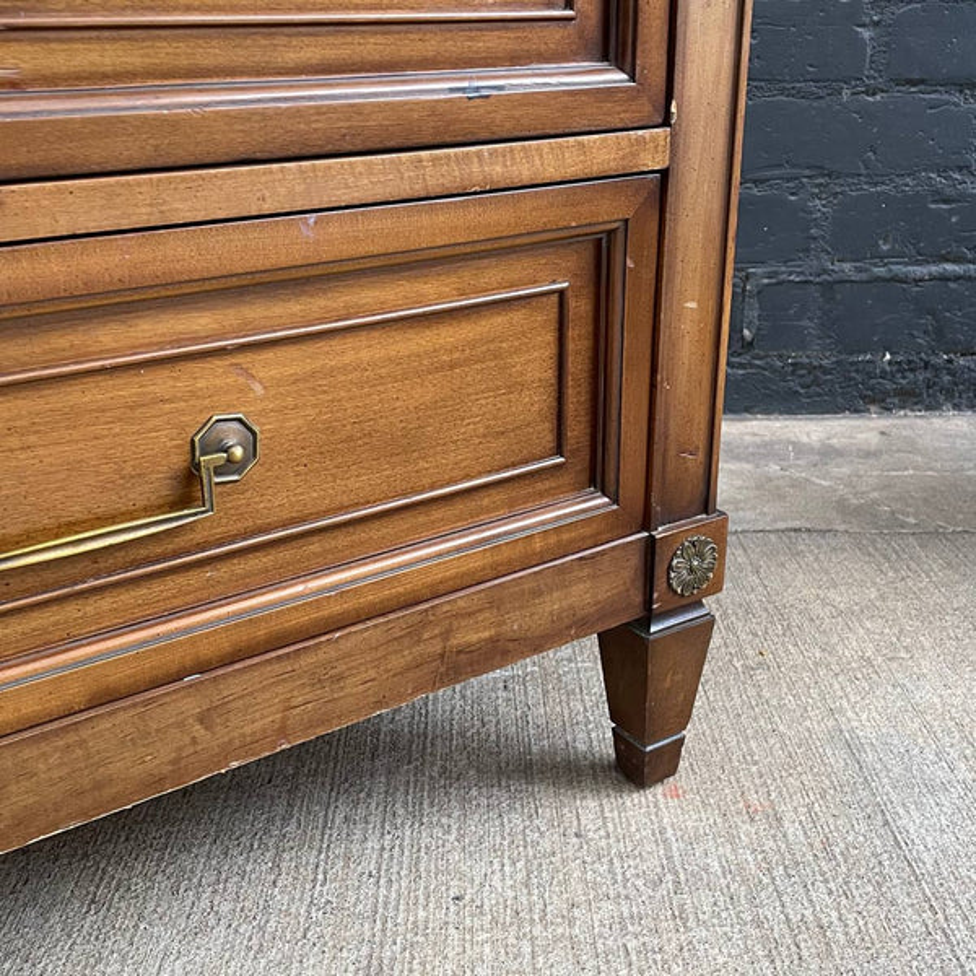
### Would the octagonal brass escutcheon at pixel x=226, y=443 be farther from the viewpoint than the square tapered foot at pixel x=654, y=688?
no

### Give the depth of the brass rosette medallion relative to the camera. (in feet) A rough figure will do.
about 4 feet

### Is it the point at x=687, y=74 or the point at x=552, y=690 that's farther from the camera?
the point at x=552, y=690

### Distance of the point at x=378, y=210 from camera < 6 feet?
yes

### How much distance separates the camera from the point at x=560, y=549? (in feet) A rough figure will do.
about 4 feet

